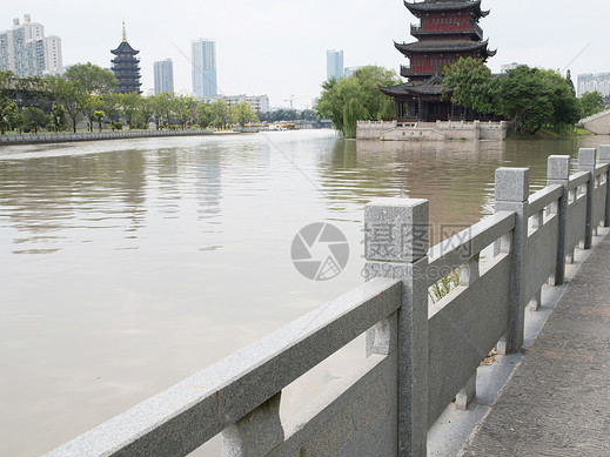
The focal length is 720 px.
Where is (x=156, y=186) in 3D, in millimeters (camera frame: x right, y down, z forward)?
(-5442, -1557, 27636)

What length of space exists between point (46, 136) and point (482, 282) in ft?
249

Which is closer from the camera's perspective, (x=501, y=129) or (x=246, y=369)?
(x=246, y=369)

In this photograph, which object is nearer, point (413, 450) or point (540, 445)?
point (413, 450)

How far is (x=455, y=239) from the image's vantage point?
3.69 metres

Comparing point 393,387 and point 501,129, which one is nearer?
point 393,387

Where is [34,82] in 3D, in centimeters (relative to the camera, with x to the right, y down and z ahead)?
(-2919, -1581, 8286)

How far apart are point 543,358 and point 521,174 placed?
1376mm

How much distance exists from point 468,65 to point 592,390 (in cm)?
6846

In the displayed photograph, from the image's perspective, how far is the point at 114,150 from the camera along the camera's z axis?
57642mm

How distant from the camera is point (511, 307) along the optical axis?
197 inches

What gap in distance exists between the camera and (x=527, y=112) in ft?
226

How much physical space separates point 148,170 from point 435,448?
109 ft

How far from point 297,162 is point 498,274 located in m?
37.0

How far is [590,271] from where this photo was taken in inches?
309

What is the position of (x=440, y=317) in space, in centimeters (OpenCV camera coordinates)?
(66, 43, 346)

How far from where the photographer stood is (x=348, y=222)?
1769 centimetres

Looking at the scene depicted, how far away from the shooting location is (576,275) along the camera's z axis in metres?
7.70

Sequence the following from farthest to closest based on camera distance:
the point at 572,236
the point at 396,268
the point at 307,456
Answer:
the point at 572,236
the point at 396,268
the point at 307,456

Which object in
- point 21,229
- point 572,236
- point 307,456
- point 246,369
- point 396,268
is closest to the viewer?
point 246,369

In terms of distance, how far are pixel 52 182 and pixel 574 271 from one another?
2504 cm

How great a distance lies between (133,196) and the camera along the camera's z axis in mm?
24068

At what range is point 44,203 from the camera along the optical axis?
880 inches
